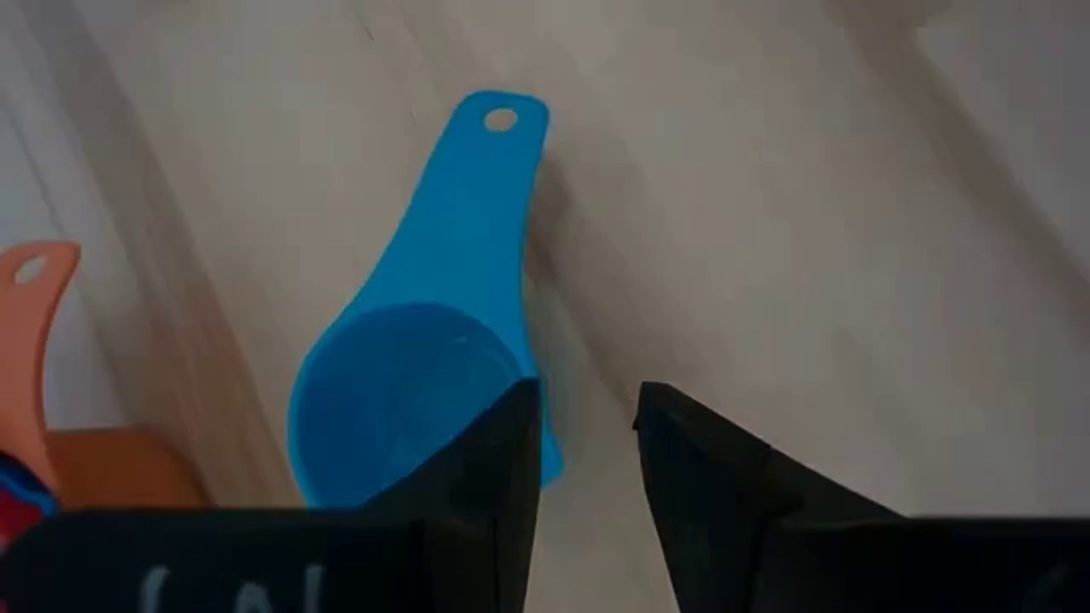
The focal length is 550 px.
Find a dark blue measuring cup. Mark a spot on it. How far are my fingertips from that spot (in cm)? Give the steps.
Where the fingertips would meet: pixel (599, 408), depth ~ 11.0 cm
Dark blue measuring cup: pixel (421, 355), depth ~ 16.7 cm
Ahead = object depth - fingertip depth = 16.7 - 11.0 = 5.7 cm
Right of the fingertips ~ -4.9 cm
Down from the fingertips ~ -0.6 cm
Straight-line distance = sqrt(ahead**2 + right**2 + down**2) = sqrt(5.7**2 + (-4.9)**2 + (-0.6)**2) = 7.5 cm
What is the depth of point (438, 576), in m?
0.037
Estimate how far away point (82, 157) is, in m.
0.224
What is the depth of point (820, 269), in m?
0.176
